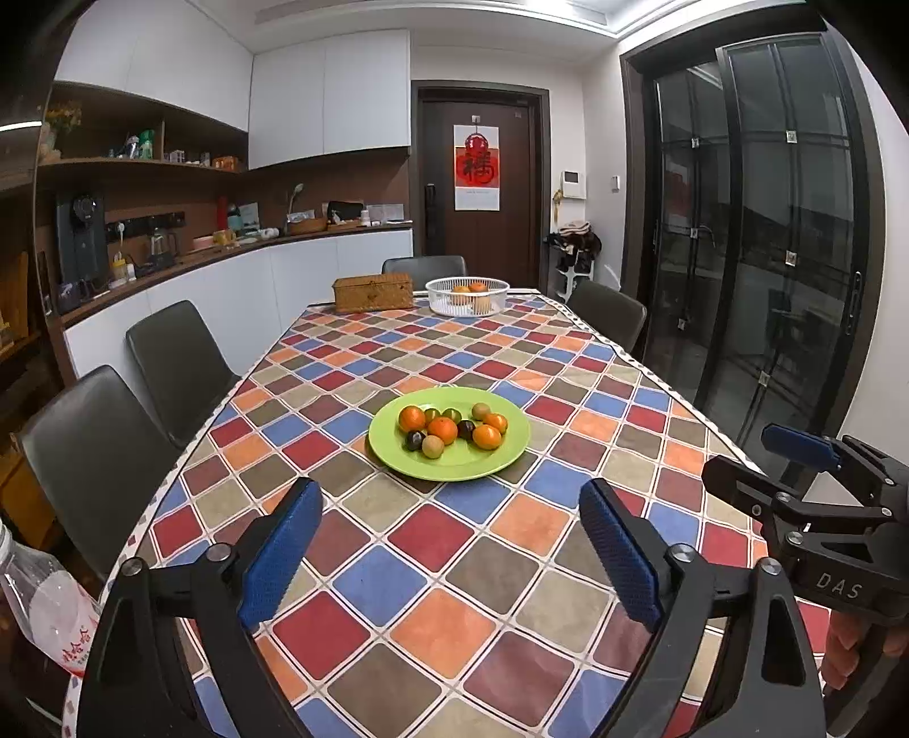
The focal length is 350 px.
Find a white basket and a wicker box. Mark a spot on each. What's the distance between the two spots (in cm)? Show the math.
White basket: pixel (467, 303), depth ≈ 96.6 cm
Wicker box: pixel (371, 292), depth ≈ 105.8 cm
Gap across the image ≈ 30.4 cm
Depth gap = 105.8 - 96.6 = 9.2 cm
Straight-line distance = √(gap across the image² + depth gap²) = √(30.4² + 9.2²) = 31.8 cm
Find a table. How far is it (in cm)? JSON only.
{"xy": [489, 566], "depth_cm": 30.0}
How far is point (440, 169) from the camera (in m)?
2.156
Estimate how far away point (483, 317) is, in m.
1.004
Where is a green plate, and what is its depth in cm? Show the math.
Position in the image: (455, 461)
Edges: (368, 433), (529, 433)
Apparent size = 529 - 368 = 161 px
Real size ≈ 21.9 cm
Depth = focal length · real size / apparent size = 350 · 21.9 / 161 = 47.6 cm
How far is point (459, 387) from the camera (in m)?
0.623
